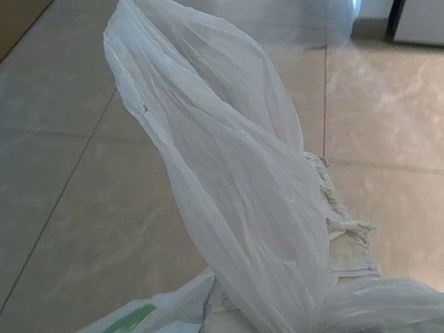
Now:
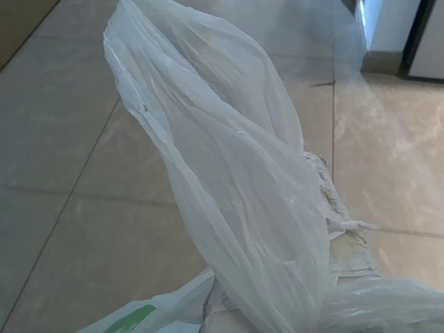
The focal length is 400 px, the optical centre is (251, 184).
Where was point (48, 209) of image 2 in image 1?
[71, 149]
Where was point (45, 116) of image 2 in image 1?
[65, 74]
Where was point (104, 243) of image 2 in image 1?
[122, 176]
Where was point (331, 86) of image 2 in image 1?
[324, 50]
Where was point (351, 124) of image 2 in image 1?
[341, 80]
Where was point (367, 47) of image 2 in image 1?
[356, 15]
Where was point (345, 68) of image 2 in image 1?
[336, 35]
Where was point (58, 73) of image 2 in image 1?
[74, 39]
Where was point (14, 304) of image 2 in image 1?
[46, 224]
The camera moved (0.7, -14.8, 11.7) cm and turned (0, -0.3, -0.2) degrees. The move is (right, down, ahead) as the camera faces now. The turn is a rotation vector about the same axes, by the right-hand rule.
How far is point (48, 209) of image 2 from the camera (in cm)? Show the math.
In image 1: (71, 149)
Lens distortion: small
With the camera's turn undone = (71, 149) rotated by (0, 0.3, 0.2) degrees = (74, 148)
Parallax in y = 148 - 209 = -61 px
Pixels from centre = 148 - 184 = -36 px
Depth = (focal length · move down - pixels from centre · move ahead) / parallax = (400 · (-14.8) - (-36) · 11.7) / (-61) = (-5920 - (-421.2)) / (-61) = -5498.8 / (-61) = 90.1 cm
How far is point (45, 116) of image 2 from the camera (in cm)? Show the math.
In image 1: (65, 74)
Lens distortion: small
With the camera's turn undone = (65, 74) rotated by (0, 0.3, 0.2) degrees = (68, 74)
Parallax in y = 74 - 116 = -42 px
Pixels from centre = 74 - 184 = -110 px
Depth = (focal length · move down - pixels from centre · move ahead) / parallax = (400 · (-14.8) - (-110) · 11.7) / (-42) = (-5920 - (-1287)) / (-42) = -4633 / (-42) = 110.3 cm
